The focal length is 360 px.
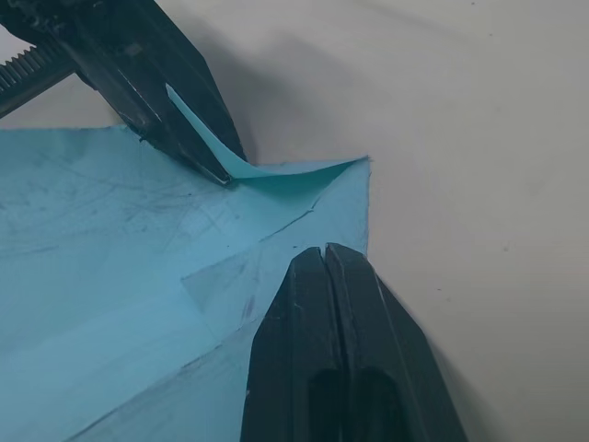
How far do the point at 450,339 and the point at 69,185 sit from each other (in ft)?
0.43

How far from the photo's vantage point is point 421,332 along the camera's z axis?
0.219 ft

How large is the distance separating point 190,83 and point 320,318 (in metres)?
0.09

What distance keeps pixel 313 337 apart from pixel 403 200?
64 millimetres

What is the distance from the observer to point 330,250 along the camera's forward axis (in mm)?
87

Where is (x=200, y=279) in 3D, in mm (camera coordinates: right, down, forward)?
(-27, 18, 104)

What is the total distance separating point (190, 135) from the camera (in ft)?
0.38

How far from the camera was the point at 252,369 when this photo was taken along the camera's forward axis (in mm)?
61

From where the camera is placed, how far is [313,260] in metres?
0.08

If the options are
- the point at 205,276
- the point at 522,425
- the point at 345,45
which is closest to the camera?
the point at 522,425

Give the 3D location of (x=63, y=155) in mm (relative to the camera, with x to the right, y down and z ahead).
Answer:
(-85, -23, 131)

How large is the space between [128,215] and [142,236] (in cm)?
1.1

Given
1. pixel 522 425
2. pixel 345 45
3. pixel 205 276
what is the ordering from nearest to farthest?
1. pixel 522 425
2. pixel 205 276
3. pixel 345 45

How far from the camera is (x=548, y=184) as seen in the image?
106 millimetres

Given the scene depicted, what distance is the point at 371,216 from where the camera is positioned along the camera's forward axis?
11.0cm

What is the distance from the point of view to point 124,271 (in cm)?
10.9

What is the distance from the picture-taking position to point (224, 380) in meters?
0.08

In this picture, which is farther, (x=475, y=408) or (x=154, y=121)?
(x=154, y=121)

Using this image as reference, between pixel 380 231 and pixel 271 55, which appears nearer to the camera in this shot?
pixel 380 231

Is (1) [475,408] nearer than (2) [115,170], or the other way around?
(1) [475,408]

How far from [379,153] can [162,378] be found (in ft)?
0.31

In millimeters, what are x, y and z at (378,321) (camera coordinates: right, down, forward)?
(15, 19, 65)

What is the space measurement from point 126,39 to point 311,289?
9.8 centimetres
